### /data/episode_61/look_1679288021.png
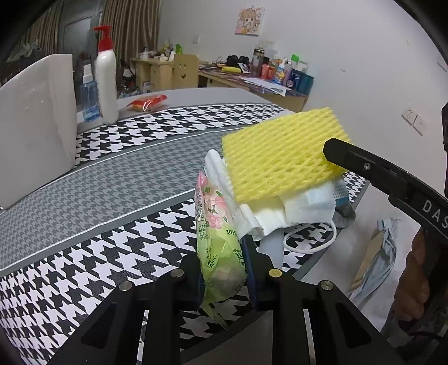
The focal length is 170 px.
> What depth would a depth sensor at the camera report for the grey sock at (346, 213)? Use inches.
6.9 inches
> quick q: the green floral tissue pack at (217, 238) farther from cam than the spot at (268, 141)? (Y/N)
N
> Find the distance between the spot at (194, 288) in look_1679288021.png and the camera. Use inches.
2.8 inches
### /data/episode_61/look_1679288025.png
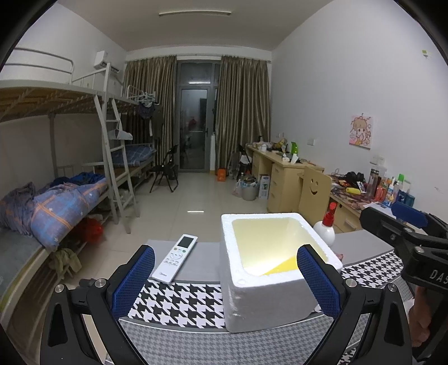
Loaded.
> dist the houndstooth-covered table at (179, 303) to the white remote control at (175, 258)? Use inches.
4.9 inches
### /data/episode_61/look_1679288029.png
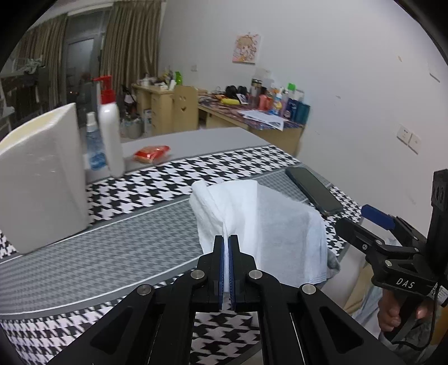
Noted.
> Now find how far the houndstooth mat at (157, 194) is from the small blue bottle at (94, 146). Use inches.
7.7 inches
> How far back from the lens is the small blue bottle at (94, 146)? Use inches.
11.1 inches
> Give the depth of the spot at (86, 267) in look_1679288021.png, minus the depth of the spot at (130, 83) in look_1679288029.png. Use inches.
-95.7 inches
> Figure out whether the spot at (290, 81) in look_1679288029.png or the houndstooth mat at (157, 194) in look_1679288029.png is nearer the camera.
The houndstooth mat at (157, 194) in look_1679288029.png
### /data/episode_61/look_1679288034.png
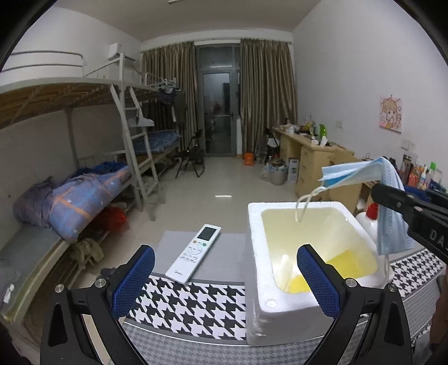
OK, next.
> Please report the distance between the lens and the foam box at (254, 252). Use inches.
7.0 inches
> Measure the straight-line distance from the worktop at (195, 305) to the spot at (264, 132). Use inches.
125.8 inches
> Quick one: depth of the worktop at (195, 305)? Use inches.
10.4 inches
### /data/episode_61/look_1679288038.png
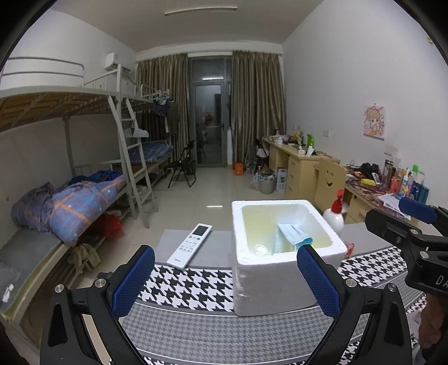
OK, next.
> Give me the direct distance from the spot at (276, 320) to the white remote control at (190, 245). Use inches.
11.2 inches
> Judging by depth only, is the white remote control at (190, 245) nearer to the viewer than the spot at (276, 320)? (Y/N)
N
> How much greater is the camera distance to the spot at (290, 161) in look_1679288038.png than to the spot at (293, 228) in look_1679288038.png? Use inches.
64.9 inches
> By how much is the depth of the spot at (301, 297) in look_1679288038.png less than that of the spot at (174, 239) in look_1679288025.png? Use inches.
55.8 inches
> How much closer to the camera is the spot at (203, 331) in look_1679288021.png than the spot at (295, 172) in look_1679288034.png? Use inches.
91.8 inches
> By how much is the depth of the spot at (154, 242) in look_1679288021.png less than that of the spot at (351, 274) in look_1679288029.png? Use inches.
2.8 inches
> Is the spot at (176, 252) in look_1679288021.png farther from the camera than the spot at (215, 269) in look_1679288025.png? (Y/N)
N
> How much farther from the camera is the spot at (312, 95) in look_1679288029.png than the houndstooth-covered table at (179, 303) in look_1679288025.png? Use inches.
23.6 inches
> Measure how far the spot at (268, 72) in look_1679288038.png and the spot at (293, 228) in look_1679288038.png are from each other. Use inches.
153.8 inches
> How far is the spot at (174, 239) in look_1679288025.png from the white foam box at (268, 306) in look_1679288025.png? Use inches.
62.8 inches
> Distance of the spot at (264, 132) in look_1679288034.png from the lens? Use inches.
119.7 inches
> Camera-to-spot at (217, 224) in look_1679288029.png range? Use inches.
5.4 inches
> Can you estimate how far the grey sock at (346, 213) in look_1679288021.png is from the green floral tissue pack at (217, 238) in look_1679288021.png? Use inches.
6.9 inches
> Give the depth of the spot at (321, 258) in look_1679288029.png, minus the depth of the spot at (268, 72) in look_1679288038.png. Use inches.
-111.0 inches
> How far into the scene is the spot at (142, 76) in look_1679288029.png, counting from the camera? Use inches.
101.3 inches
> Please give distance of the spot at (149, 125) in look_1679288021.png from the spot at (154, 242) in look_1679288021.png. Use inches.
8.5 inches
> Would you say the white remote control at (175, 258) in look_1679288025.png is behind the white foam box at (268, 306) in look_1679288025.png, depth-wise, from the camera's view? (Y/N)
Y
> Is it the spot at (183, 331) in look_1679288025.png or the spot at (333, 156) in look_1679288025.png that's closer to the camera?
The spot at (183, 331) in look_1679288025.png
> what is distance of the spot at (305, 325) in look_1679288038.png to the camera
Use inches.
9.2 inches
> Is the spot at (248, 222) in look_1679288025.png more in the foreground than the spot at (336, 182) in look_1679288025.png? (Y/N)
Y
